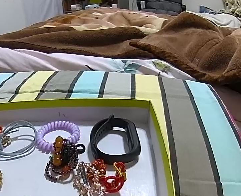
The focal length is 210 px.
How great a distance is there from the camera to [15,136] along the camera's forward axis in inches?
9.29

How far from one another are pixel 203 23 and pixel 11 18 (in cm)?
157.8

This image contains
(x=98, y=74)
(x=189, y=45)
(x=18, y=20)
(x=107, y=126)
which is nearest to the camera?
(x=107, y=126)

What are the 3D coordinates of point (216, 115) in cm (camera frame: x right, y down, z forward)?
(15.2, 1.8, 29.8)

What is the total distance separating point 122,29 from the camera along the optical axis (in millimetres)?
775

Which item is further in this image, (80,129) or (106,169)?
(80,129)

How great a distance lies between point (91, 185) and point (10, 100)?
0.23m

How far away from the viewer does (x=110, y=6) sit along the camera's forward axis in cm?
235.2

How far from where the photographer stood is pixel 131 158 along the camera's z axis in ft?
0.67

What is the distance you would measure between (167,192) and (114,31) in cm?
69.2

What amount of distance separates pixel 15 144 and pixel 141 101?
16.7cm

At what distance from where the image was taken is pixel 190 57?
593mm

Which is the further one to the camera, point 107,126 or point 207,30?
point 207,30

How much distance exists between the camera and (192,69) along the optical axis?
531mm

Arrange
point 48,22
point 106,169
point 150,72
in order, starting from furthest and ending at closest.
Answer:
point 48,22
point 150,72
point 106,169

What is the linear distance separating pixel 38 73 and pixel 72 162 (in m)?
0.27

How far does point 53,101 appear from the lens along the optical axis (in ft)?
0.84

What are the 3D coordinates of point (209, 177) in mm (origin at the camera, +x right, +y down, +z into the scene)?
(102, 77, 200)

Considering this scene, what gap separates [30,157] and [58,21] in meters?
0.94

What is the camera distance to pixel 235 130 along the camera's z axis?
26.4 centimetres

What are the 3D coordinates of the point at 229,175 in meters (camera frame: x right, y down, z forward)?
(0.130, 0.075, 0.200)

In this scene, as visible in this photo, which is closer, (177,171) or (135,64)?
(177,171)

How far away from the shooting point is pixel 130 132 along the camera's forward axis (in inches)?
8.87
